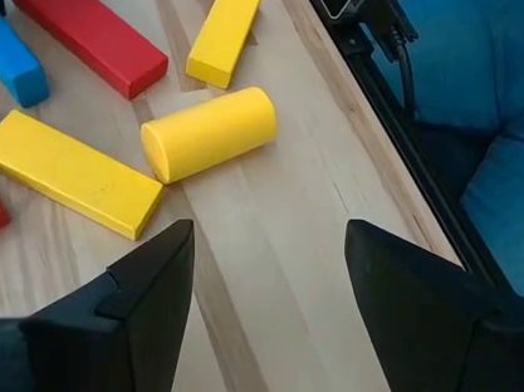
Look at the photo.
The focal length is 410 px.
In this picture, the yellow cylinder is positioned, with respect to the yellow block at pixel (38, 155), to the right.
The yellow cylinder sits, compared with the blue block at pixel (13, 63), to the right in the photo.
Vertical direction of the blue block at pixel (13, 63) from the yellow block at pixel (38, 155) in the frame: up
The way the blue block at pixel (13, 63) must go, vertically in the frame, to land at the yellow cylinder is down.
